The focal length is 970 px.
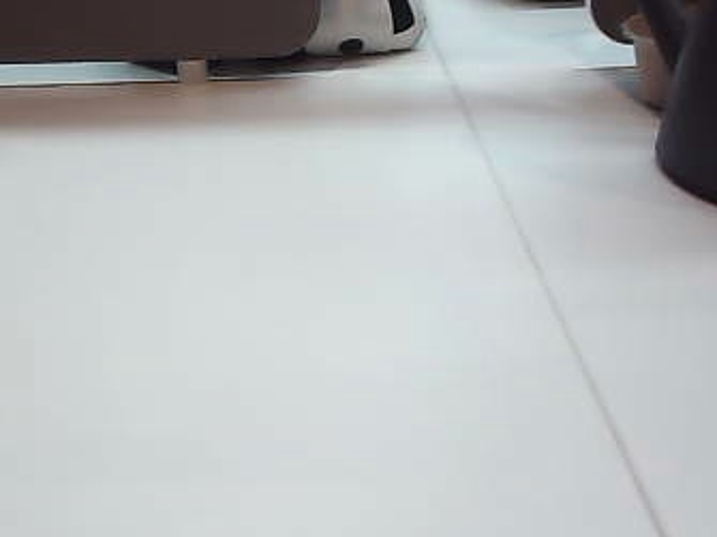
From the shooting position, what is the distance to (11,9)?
28.51 inches

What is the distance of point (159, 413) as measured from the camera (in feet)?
1.26

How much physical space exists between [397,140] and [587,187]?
0.436 feet

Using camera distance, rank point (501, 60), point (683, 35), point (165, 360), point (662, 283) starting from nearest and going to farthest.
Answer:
point (165, 360) → point (662, 283) → point (683, 35) → point (501, 60)

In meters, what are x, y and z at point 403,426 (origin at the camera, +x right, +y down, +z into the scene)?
(0.017, 0.061, 0.380)

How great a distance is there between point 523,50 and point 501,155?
0.789ft

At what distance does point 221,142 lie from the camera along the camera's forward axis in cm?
64.9

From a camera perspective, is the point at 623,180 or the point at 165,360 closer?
the point at 165,360

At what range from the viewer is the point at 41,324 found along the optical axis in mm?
441

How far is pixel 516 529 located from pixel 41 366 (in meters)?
0.21

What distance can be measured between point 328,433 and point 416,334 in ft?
0.27

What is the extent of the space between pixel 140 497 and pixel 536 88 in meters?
0.50

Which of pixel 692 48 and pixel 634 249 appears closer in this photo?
pixel 634 249

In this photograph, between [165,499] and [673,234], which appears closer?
[165,499]

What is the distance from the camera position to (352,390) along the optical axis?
0.40 meters

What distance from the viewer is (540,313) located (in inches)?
18.03

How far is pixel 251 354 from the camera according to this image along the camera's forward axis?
42.2 centimetres

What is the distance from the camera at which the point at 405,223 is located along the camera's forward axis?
1.771 feet

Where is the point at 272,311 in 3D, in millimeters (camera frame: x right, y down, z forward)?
(-40, 20, 454)

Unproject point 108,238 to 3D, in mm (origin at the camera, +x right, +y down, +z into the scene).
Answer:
(-137, -16, 521)

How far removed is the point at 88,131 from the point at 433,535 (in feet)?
1.44

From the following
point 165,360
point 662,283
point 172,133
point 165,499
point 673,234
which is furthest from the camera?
point 172,133

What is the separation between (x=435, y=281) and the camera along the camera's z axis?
48.3 cm
